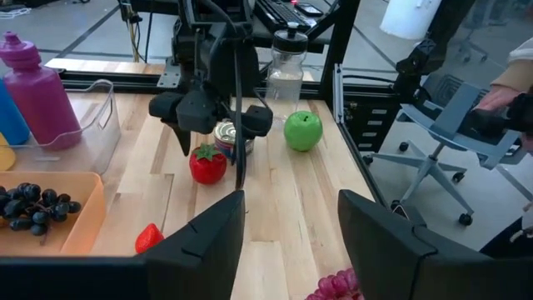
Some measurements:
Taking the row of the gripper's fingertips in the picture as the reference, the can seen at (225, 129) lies above it.
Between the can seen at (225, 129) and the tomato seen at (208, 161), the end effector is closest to the tomato.
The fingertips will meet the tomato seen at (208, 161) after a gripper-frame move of 11.0 cm to the left, 10.9 cm down and 31.5 cm forward.
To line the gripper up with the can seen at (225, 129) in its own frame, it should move 9.8 cm to the left and 8.5 cm down.
